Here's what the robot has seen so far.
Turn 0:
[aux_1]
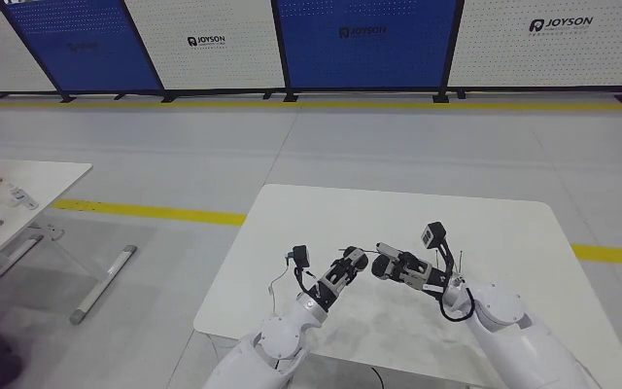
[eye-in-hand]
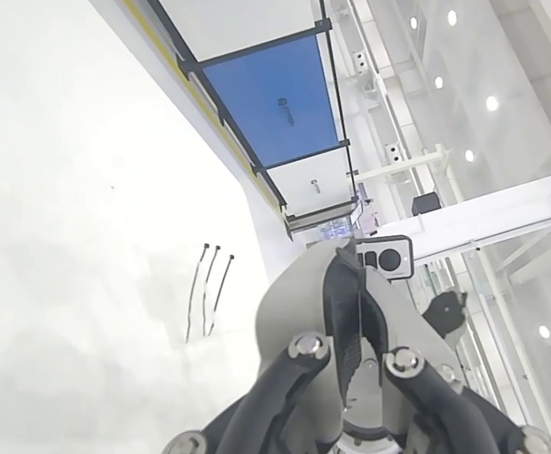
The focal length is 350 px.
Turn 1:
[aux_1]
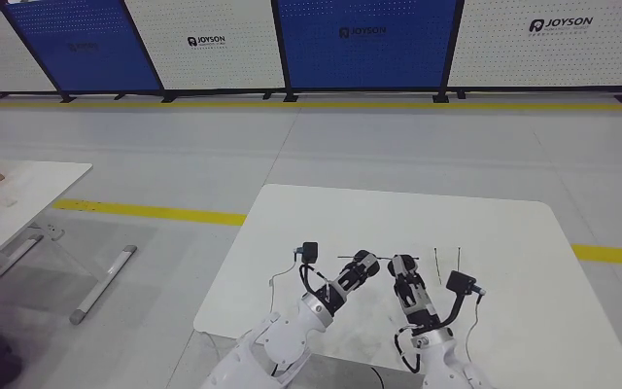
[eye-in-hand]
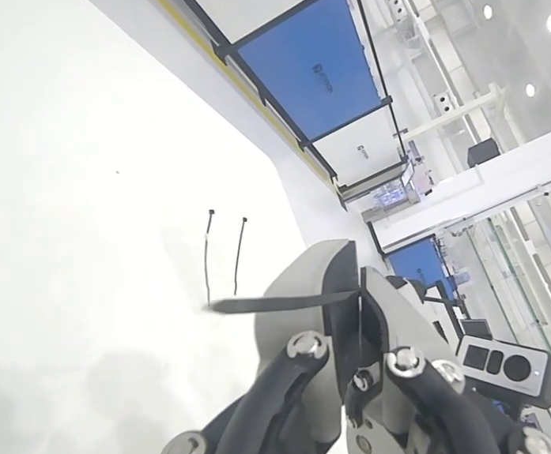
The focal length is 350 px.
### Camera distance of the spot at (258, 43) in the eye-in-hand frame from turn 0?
Around 195.1 cm

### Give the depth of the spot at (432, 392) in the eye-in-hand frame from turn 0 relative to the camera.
Around 7.1 cm

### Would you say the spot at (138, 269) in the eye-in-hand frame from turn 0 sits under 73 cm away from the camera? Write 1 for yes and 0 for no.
1

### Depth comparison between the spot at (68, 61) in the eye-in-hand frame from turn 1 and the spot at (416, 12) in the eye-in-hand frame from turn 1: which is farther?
The spot at (416, 12) in the eye-in-hand frame from turn 1

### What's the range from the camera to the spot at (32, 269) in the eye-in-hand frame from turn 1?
Around 25.4 cm

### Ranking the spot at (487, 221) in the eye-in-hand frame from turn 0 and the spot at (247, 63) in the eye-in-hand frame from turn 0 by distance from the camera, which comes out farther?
The spot at (487, 221) in the eye-in-hand frame from turn 0

